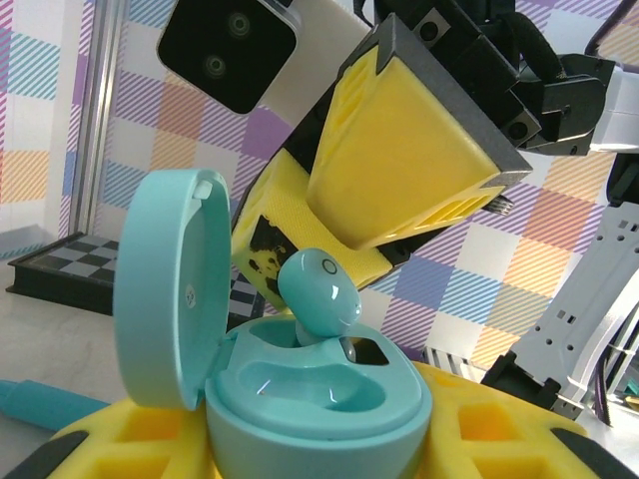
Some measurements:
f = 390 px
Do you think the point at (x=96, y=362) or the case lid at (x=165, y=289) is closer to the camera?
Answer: case lid at (x=165, y=289)
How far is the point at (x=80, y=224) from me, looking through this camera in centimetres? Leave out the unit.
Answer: 79.5
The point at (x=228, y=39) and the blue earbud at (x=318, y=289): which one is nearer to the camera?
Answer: blue earbud at (x=318, y=289)
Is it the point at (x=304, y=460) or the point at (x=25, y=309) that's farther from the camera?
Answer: point at (x=25, y=309)
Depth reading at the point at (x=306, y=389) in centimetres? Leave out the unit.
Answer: 6.9
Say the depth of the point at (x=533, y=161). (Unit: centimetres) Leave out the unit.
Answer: 65.0
